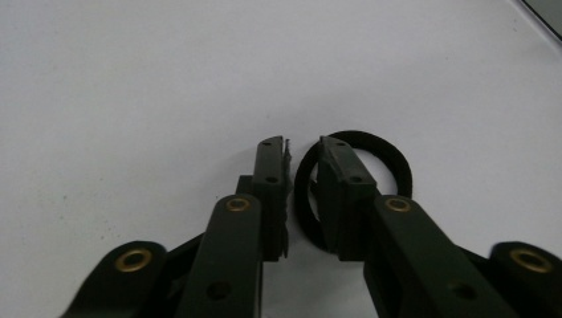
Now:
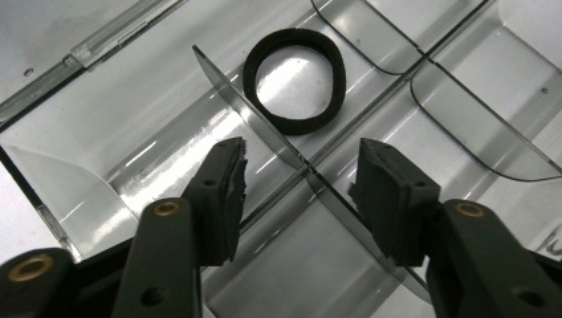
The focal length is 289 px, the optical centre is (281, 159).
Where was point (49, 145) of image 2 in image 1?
out of view
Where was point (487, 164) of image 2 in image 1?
out of view
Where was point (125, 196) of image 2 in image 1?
out of view
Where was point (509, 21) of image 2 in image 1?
out of view
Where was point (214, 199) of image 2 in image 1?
on the gripper
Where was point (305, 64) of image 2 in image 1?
out of view
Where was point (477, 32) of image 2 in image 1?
out of view
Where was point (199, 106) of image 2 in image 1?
out of view
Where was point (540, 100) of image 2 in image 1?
out of view
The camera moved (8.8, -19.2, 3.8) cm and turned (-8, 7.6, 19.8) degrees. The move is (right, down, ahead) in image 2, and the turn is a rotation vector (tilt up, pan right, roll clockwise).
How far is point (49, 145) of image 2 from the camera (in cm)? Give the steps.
Match in image 1: out of view, so can't triangulate
Estimated depth ≈ 12.0 cm
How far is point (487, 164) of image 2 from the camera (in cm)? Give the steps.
Match in image 1: out of view, so can't triangulate
Estimated depth ≈ 12.0 cm
